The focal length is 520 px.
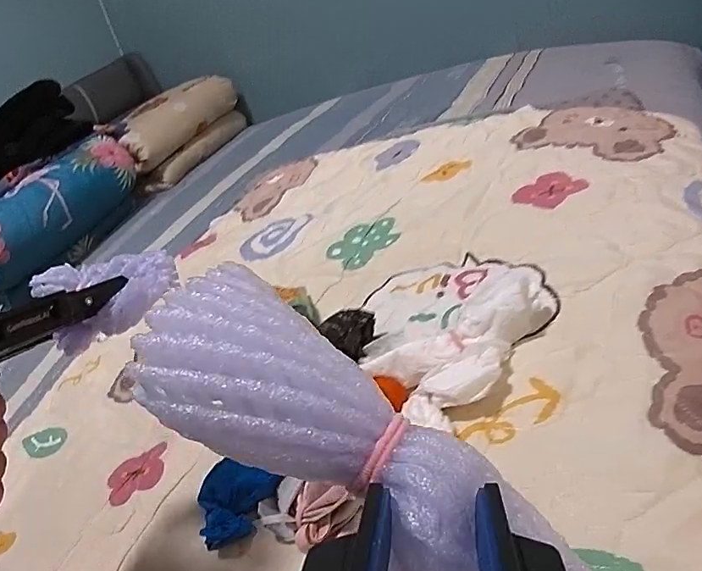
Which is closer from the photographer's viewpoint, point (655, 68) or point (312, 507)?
point (312, 507)

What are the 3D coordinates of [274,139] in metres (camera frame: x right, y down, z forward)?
(-0.262, -0.490, 1.689)

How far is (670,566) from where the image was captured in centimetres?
18.5

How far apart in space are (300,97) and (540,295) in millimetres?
1902

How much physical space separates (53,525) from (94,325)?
10.67 inches

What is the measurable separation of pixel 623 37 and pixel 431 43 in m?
0.658

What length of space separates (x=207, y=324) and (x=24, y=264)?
1.559 meters

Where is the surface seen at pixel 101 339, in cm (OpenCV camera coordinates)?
(-39.0, 6.9, 74.0)

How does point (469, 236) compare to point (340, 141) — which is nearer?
point (469, 236)

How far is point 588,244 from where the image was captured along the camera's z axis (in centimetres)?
43.4

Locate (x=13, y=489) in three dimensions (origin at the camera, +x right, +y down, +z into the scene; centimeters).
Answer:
(-42.5, 22.2, 50.5)

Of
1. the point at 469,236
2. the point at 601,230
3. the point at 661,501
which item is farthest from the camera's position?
the point at 469,236

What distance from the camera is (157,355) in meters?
0.134

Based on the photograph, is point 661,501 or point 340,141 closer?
point 661,501

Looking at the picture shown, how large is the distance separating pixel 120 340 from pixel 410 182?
47.2 cm

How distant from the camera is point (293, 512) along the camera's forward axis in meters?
0.314

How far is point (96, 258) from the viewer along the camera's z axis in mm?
1457

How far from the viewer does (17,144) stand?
56.10 inches

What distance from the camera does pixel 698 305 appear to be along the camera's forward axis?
1.045ft

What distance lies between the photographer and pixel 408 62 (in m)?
1.784

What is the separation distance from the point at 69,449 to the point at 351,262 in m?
0.403

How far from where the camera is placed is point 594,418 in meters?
0.284

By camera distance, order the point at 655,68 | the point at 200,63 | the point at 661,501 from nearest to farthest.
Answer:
the point at 661,501
the point at 655,68
the point at 200,63
